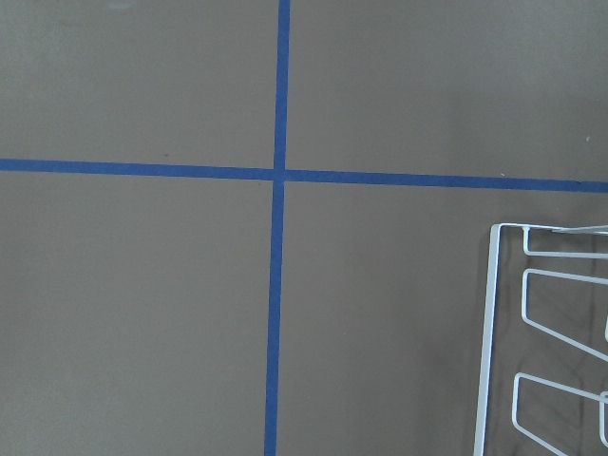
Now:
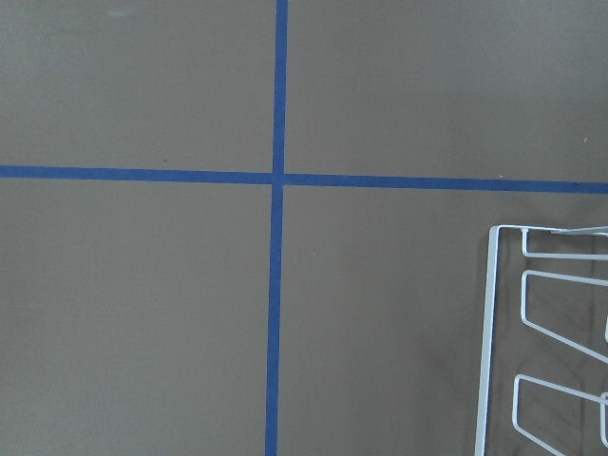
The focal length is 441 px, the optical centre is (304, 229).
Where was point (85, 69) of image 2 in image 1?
[85, 63]
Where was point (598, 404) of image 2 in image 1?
[597, 402]
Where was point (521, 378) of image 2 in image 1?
[520, 376]
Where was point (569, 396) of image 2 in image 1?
[569, 395]
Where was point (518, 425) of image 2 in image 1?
[518, 423]
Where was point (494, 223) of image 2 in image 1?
[496, 221]
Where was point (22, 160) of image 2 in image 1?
[21, 153]
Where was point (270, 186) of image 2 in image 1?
[271, 182]
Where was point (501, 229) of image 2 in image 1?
[502, 227]
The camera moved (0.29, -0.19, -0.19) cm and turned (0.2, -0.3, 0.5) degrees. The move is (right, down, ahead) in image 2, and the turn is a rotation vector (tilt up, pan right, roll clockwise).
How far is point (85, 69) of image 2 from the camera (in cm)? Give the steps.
Same point in image 1: (85, 63)
Lens distortion: small
Without the rotation = (85, 63) rotated by (-0.2, 0.3, -0.5) degrees = (87, 67)
Disparity in x = 87 - 85 = 2 px, too small to triangulate
Estimated depth ≈ 38.5 cm
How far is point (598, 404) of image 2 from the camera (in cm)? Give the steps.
Same point in image 1: (597, 402)
Lens distortion: small
Without the rotation = (597, 402) rotated by (-0.2, 0.3, -0.5) degrees = (602, 402)
Disparity in x = 602 - 598 = 4 px, too small to triangulate
Estimated depth ≈ 38.4 cm
